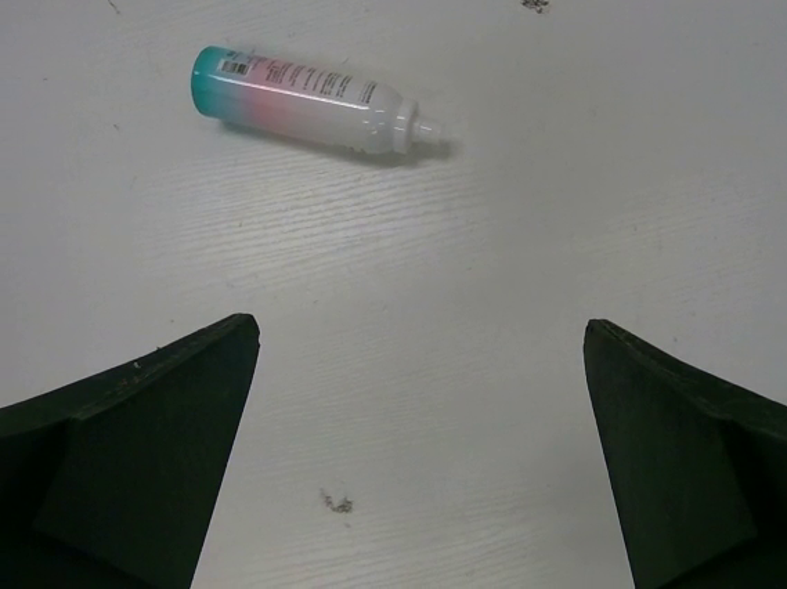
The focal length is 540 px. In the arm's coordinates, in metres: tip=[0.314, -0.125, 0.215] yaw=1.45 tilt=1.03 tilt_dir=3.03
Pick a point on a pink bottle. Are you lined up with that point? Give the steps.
Pink bottle: at (311, 98)
Going straight down, the gripper lands at: (433, 337)
Error right in the image ≈ -0.072 m
Error up in the image ≈ 0.140 m
Image right, in the arm's axes = (cos(yaw), sin(yaw)) = (cos(1.45), sin(1.45)) = (0.121, 0.993)
Image up, in the arm's axes = (-sin(yaw), cos(yaw)) = (-0.993, 0.121)
Move = error right × image right + error up × image up = -0.072 × (0.121, 0.993) + 0.140 × (-0.993, 0.121) = (-0.148, -0.055) m
Target = tip + move = (0.314, -0.125) + (-0.148, -0.055) = (0.166, -0.180) m
Distance to move = √((-0.148)² + (-0.055)²) = 0.158 m
Lined up (within 0.02 m)? 0.158 ≥ 0.02, so no
